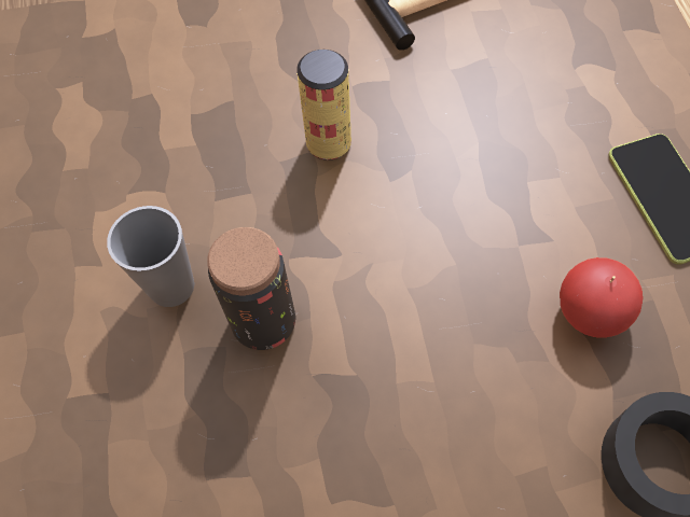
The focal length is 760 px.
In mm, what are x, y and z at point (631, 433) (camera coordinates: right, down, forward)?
(262, 160, 689)

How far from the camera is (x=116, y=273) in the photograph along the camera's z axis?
2.736 ft

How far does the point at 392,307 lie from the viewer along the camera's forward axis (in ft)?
2.642

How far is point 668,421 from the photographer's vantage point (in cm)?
72.6

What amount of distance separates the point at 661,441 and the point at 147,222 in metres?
0.546

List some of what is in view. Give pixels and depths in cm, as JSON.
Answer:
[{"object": "can", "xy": [325, 103], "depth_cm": 79.6}, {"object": "phone", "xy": [670, 199], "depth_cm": 84.5}, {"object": "cup", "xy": [150, 247], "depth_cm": 79.3}, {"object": "jar", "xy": [252, 288], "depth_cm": 65.9}]

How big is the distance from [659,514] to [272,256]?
1.360 ft

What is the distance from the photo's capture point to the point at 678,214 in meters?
0.836

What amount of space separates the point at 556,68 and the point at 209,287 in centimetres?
50.4

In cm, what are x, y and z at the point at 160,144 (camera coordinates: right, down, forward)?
(-21.7, -13.3, 90.9)

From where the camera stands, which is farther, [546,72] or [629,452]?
[546,72]

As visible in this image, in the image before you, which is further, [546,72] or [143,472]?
[546,72]

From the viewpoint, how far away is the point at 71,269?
837mm

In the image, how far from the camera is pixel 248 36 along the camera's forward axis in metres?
0.983

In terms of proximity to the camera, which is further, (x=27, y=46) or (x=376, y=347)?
(x=27, y=46)

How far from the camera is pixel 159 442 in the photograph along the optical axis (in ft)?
2.457

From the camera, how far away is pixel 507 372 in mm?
769

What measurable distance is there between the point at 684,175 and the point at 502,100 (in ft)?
0.748
